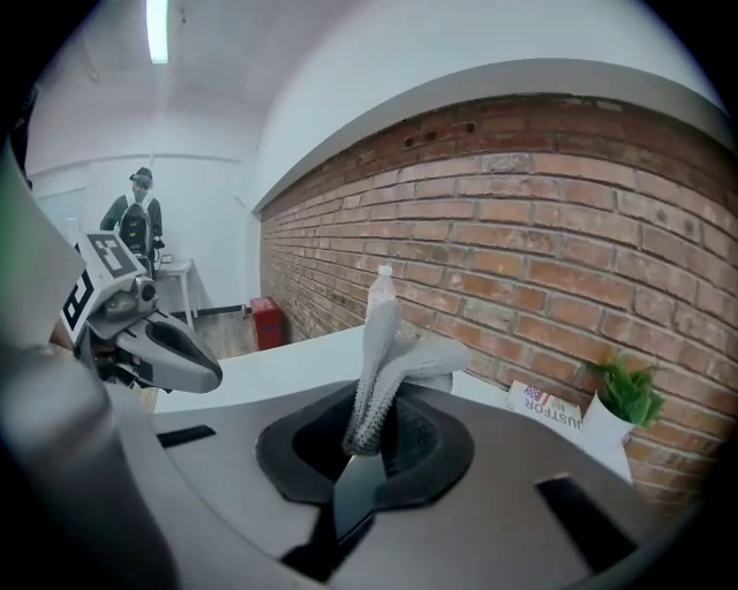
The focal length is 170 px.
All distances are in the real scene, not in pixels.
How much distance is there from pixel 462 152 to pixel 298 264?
106.8 centimetres

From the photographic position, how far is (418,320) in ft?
1.600

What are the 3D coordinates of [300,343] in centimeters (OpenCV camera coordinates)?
(-19.4, 13.9, 44.8)

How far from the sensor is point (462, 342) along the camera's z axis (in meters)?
0.396

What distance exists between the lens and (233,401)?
0.226 metres

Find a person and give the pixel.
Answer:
(136, 219)

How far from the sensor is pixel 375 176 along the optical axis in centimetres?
56.1

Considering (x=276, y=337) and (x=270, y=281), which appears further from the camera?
(x=270, y=281)

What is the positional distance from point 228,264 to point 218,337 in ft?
3.372

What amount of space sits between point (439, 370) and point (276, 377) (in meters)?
0.342

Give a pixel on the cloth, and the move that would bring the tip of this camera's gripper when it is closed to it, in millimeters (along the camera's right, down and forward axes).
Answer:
(386, 345), offset (17, -21, -2)

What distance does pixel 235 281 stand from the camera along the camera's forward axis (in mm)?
2099

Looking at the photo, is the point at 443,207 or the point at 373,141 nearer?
the point at 443,207

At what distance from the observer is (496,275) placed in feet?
1.096

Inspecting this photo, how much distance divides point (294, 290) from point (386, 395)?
123.6 centimetres

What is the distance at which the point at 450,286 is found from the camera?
1.355 ft

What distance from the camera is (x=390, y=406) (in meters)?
0.074

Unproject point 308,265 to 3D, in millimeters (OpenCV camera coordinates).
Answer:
(-369, -164, 983)

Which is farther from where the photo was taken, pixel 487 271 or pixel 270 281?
pixel 270 281
